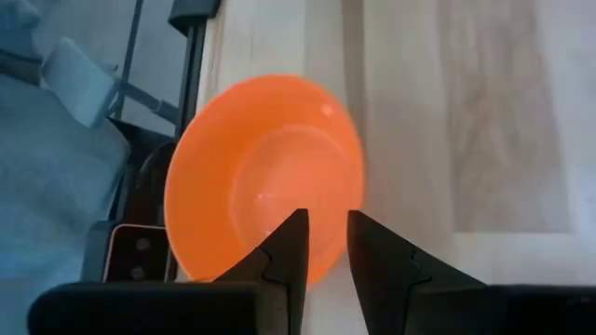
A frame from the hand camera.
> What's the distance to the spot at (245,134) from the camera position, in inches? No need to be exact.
about 7 in
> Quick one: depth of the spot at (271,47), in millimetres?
about 224 mm
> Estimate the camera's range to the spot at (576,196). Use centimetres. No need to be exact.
about 13 cm
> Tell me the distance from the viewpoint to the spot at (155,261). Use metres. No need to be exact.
about 0.22 m
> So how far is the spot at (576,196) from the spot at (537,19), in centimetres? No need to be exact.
about 9 cm
